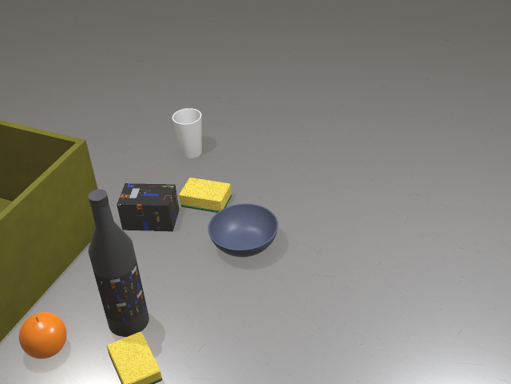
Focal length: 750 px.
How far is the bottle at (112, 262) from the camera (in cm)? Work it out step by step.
Physical size ≈ 7.3 cm
Opposite edges: (93, 267), (135, 257)
Size in pixels = √((135 - 93)² + (267 - 257)²) = 43 px
Depth = focal length · physical size / size in pixels = 750 · 7.3 / 43 = 127.3 cm
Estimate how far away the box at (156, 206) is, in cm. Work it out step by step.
Physical size ≈ 12.9 cm
Opposite edges: (117, 206), (178, 207)
Size in pixels = √((178 - 117)² + (207 - 206)²) = 61 px
Depth = focal length · physical size / size in pixels = 750 · 12.9 / 61 = 158.6 cm
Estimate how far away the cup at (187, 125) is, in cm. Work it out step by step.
Physical size ≈ 11.5 cm
Opposite edges: (186, 109), (190, 157)
Size in pixels = √((190 - 186)² + (157 - 109)²) = 48 px
Depth = focal length · physical size / size in pixels = 750 · 11.5 / 48 = 179.7 cm
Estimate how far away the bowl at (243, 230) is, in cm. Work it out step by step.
Physical size ≈ 13.8 cm
Opposite edges: (208, 230), (276, 230)
Size in pixels = 276 - 208 = 68 px
Depth = focal length · physical size / size in pixels = 750 · 13.8 / 68 = 152.2 cm
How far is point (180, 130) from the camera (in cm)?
173.6
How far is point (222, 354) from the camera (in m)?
1.324
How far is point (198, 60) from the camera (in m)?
2.166
